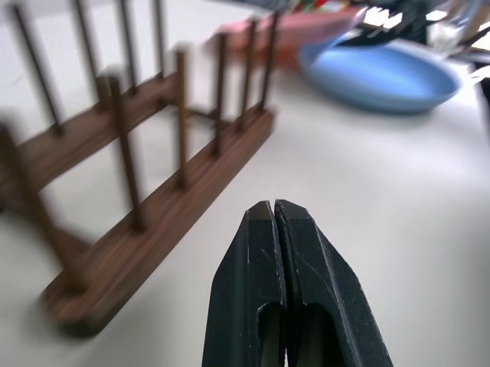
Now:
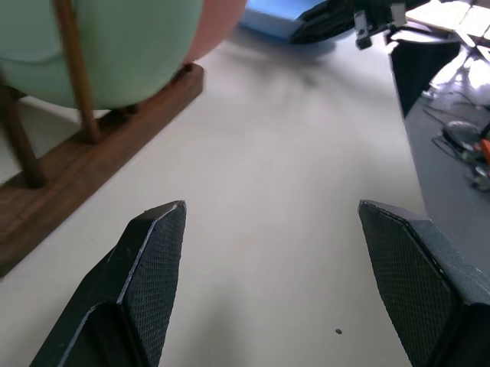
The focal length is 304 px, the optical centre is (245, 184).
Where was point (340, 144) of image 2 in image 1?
[428, 204]
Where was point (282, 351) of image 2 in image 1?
out of view
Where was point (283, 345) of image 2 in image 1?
out of view
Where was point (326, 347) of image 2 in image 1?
out of view
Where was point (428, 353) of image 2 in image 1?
on the gripper
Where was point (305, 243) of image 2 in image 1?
[395, 324]
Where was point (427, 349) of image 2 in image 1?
on the gripper
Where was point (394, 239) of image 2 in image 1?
on the gripper
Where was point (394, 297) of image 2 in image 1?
on the gripper
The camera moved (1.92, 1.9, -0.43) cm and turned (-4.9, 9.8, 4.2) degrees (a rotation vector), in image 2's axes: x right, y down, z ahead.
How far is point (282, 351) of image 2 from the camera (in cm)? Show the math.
Same point in image 1: out of view, so can't triangulate
Estimated depth ≈ 12.7 cm
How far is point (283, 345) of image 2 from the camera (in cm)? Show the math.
Same point in image 1: out of view, so can't triangulate
Estimated depth ≈ 12.9 cm
